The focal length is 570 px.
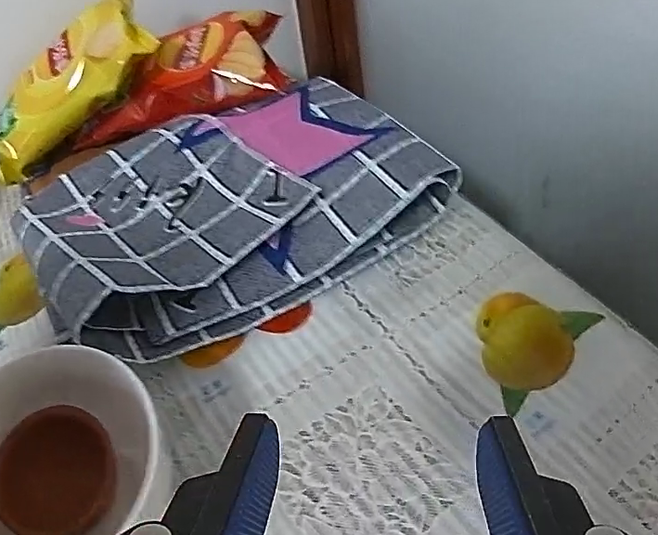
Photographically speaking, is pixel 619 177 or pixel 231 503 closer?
pixel 231 503

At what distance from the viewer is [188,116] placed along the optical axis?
427 mm

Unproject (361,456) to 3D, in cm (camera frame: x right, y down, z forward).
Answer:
(1.5, 9.1, 26.7)

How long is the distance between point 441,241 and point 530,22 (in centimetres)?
20.4

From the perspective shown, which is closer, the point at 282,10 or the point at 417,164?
the point at 417,164

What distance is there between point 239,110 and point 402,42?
228 millimetres

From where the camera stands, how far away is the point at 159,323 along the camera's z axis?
30.9 centimetres

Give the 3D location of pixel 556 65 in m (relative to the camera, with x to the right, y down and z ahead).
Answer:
(0.176, -0.161, 0.407)

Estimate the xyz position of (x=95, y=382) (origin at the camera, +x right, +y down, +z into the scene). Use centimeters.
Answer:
(-11.4, 5.4, 25.8)

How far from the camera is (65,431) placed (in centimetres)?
25.0

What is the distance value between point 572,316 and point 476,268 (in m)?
0.066

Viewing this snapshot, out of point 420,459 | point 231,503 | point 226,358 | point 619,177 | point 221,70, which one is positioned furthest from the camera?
point 221,70

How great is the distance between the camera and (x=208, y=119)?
0.407 metres

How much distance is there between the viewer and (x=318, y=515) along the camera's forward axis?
248 millimetres

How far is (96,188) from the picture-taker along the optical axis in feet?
1.255

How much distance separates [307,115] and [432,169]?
0.118 metres

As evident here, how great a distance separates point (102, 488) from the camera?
0.230 metres

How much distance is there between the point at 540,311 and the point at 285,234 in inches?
6.26

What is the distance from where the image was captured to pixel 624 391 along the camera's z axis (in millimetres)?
268

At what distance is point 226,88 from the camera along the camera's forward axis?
438mm

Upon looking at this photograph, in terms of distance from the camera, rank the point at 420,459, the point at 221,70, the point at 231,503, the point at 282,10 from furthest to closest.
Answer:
the point at 282,10
the point at 221,70
the point at 420,459
the point at 231,503

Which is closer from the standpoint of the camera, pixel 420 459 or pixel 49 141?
pixel 420 459

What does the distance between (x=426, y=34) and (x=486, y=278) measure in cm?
30.5
